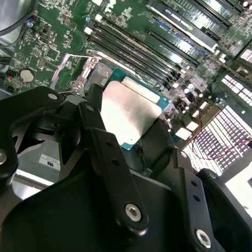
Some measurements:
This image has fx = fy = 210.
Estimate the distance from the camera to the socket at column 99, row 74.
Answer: 31.6 centimeters
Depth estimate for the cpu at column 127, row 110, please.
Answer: 14.5 centimeters
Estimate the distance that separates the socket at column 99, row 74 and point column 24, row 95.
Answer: 23.5 centimeters
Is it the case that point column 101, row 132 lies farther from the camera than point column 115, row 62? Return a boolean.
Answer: false
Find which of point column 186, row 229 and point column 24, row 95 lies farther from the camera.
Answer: point column 24, row 95
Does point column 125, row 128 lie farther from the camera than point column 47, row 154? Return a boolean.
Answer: false
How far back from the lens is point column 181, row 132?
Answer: 35.3 centimeters
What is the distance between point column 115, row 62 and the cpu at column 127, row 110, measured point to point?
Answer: 18.5 centimeters
